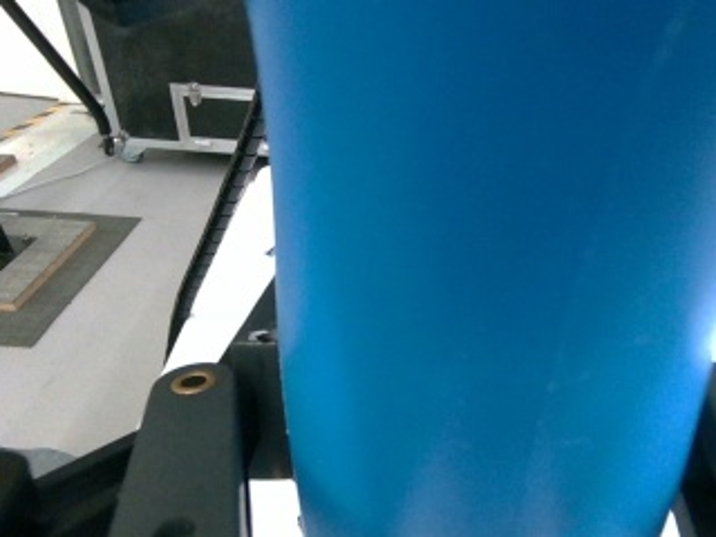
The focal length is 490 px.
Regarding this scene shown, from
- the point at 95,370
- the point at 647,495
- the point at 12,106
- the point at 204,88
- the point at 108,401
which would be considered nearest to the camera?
the point at 647,495

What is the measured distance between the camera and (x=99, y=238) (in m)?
1.717

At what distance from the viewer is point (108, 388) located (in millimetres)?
1197

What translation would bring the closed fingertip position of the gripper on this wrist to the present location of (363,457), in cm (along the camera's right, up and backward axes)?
(-1.6, -1.6, 5.3)

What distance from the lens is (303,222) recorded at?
5.0 centimetres

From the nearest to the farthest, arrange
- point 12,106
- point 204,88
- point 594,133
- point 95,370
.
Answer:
point 594,133, point 95,370, point 204,88, point 12,106

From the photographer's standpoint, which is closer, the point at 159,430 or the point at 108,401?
the point at 159,430

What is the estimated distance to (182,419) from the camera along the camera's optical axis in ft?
0.223

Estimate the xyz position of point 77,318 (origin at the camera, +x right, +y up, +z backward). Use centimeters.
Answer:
(-76.8, -13.8, -138.5)

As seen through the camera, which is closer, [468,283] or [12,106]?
[468,283]

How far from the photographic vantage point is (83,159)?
222.5cm

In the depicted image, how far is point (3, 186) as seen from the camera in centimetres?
199.6

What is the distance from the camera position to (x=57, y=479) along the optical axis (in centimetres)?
6.8

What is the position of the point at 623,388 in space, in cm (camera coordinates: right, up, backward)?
(2.7, -1.2, -4.8)

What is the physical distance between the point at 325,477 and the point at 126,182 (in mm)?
2242

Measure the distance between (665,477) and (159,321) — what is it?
1456 millimetres

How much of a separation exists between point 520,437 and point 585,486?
12mm

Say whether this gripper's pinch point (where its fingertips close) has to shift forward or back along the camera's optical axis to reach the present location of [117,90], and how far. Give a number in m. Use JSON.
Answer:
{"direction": "forward", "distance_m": 1.925}

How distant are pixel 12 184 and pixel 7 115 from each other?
0.921 meters

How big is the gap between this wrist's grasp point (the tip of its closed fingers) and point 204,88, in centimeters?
209.3

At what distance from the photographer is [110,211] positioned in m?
1.868

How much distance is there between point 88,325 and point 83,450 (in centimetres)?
40.7

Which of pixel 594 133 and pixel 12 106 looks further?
pixel 12 106

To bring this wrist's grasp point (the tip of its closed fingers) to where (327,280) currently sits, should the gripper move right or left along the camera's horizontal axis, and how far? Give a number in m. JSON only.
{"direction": "left", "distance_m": 0.020}

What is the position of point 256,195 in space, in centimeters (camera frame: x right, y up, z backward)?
(-10.0, 7.2, -49.2)

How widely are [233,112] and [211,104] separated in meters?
0.094

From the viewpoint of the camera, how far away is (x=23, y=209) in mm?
1860
